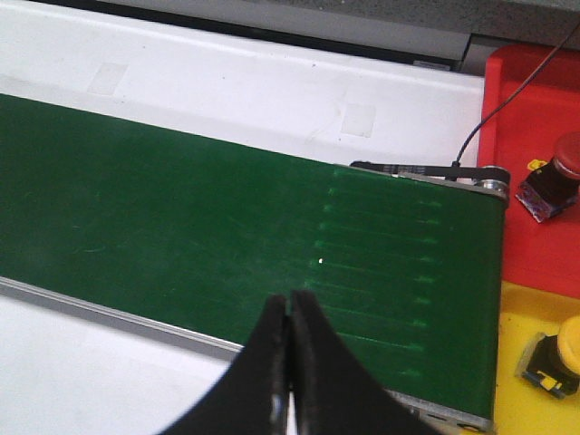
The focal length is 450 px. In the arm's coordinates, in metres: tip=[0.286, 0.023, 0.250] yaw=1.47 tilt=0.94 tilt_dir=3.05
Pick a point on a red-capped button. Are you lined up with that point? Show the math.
Red-capped button: pixel (566, 153)
Spot straight below the gripper: (305, 421)
Offset right in the picture ≈ 0.198 m
Offset up in the picture ≈ 0.173 m
Picture right, in the arm's axes = (cos(yaw), sin(yaw)) = (cos(1.47), sin(1.47)) = (0.101, 0.995)
Picture up, in the arm's axes = (-sin(yaw), cos(yaw)) = (-0.995, 0.101)
Move = offset right · picture right + offset up · picture up = 0.198 · (0.101, 0.995) + 0.173 · (-0.995, 0.101) = (-0.152, 0.214) m
Target = tip + move = (0.286, 0.023) + (-0.152, 0.214) = (0.134, 0.237) m
Distance to move = √((-0.152)² + 0.214²) = 0.262 m
Lined up (within 0.02 m)? 0.262 ≥ 0.02, so no
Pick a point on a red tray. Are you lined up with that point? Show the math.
Red tray: pixel (540, 251)
Spot straight below the gripper: (305, 421)
Offset right in the picture ≈ 0.197 m
Offset up in the picture ≈ 0.131 m
Picture right, in the arm's axes = (cos(yaw), sin(yaw)) = (cos(1.47), sin(1.47)) = (0.101, 0.995)
Picture up, in the arm's axes = (-sin(yaw), cos(yaw)) = (-0.995, 0.101)
Move = offset right · picture right + offset up · picture up = 0.197 · (0.101, 0.995) + 0.131 · (-0.995, 0.101) = (-0.110, 0.209) m
Target = tip + move = (0.286, 0.023) + (-0.110, 0.209) = (0.176, 0.232) m
Distance to move = √((-0.110)² + 0.209²) = 0.236 m
Lined up (within 0.02 m)? 0.236 ≥ 0.02, so no
